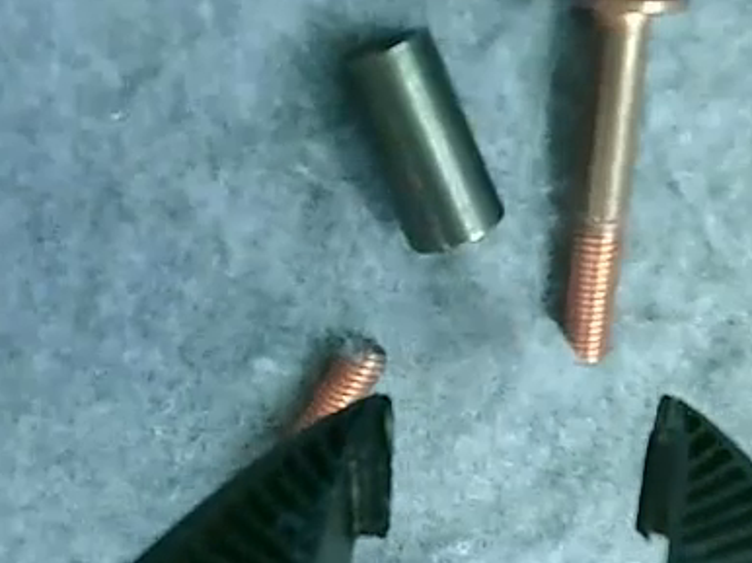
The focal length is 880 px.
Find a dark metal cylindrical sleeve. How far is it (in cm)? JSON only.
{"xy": [449, 205], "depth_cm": 14.4}
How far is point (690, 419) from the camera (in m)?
0.12
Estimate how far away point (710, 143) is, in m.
0.16
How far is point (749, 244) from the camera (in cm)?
16.8
